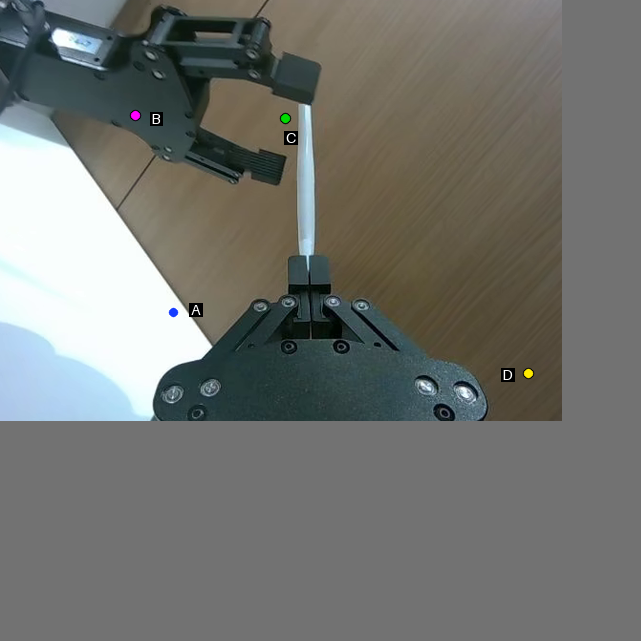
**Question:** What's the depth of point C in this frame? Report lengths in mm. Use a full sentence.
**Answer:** The depth of point C is 763 mm.

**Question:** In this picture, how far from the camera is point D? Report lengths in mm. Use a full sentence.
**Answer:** The scene depth at point D is 457 mm.

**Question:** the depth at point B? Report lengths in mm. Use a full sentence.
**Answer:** The scene depth at point B is 205 mm.

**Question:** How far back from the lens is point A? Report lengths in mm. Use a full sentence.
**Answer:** Point A lies at roughly 587 mm from the camera.

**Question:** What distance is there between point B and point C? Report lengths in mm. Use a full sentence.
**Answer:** The distance of point B from point C is about 581 mm.

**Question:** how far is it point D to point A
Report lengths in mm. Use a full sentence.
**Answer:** The direct distance between point D and point A works out to 492 mm.

